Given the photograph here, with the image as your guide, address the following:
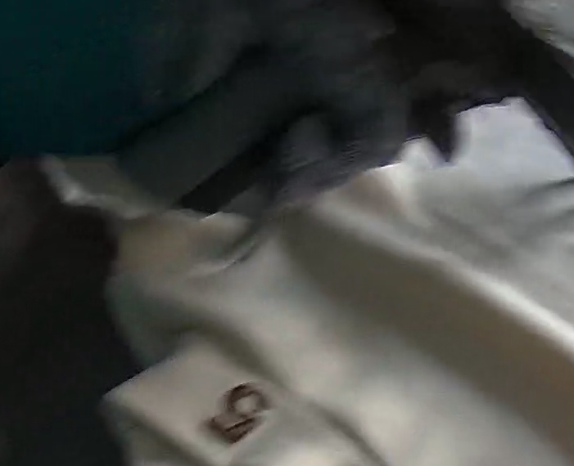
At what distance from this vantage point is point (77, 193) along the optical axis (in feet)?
1.021

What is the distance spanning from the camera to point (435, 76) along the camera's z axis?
20.8 centimetres

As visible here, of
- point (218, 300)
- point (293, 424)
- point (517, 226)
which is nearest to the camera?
point (293, 424)

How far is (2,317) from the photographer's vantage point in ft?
0.829

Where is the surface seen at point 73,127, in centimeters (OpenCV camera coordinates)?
(-8.2, -4.3, 22.3)

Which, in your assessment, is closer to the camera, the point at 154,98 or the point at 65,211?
the point at 154,98

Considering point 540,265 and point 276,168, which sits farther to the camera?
point 540,265

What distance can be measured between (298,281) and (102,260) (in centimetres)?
9.6

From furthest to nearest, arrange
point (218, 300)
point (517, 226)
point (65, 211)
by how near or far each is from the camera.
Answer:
point (65, 211)
point (517, 226)
point (218, 300)

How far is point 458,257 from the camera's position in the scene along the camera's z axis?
0.837 feet

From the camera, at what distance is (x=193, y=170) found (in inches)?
8.57

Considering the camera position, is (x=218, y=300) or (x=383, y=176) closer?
(x=218, y=300)

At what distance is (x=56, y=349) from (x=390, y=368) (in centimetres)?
13.6

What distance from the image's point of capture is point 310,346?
0.222 m

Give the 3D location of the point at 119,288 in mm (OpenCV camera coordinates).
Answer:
(-71, 21, 249)

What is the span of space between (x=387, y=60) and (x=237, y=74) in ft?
0.164

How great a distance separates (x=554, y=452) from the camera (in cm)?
18.1

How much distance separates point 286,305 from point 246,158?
6.0 centimetres

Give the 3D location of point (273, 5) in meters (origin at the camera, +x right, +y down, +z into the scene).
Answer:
(-0.006, -0.076, 0.191)

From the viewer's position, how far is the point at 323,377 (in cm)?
21.1

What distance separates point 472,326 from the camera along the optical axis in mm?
223

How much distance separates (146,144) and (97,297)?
77mm

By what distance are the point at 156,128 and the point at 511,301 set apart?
0.153 metres
